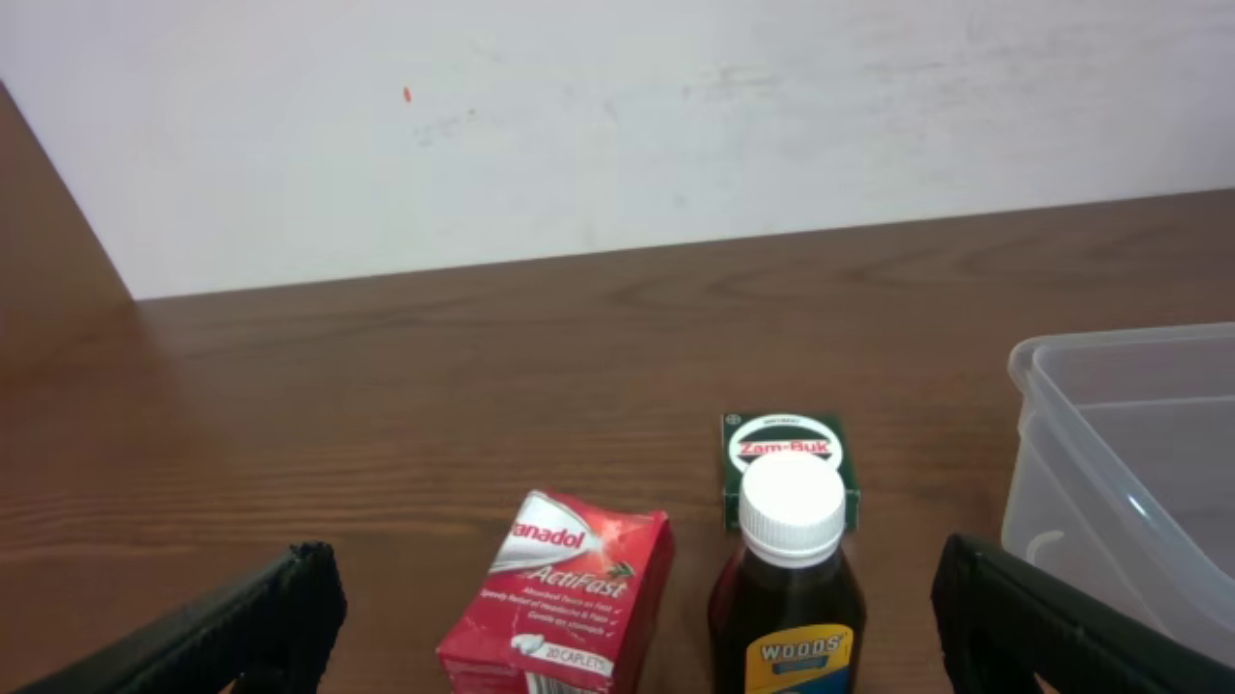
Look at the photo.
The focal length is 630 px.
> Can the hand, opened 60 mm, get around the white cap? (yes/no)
yes
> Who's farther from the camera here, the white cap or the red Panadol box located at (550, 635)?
red Panadol box
